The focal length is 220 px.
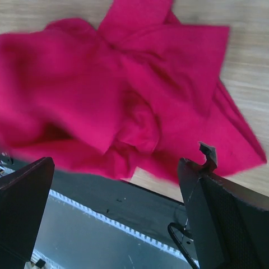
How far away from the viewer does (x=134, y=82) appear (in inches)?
10.04

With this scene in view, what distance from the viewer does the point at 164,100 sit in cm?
24.8

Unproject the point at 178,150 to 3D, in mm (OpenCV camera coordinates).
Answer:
(54, 21, 282)

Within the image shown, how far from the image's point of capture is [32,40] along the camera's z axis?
21.5 cm

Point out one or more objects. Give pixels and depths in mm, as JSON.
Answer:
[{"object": "crumpled magenta-pink t-shirt", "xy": [118, 101], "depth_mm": 254}]

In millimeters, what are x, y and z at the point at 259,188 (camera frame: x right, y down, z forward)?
(148, 65, 270)

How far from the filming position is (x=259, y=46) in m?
0.205

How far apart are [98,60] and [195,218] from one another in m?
0.201

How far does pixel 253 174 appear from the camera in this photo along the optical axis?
0.867ft

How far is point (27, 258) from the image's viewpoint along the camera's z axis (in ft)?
0.347

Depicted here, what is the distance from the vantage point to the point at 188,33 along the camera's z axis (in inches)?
8.63

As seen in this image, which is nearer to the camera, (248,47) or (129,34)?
(248,47)

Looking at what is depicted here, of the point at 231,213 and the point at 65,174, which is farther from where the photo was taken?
the point at 65,174

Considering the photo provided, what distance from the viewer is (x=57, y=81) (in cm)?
23.0

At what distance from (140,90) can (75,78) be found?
7.6 centimetres

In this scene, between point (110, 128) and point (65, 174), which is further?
point (65, 174)

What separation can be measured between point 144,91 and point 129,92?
0.78 inches

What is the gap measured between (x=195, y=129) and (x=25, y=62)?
197 mm
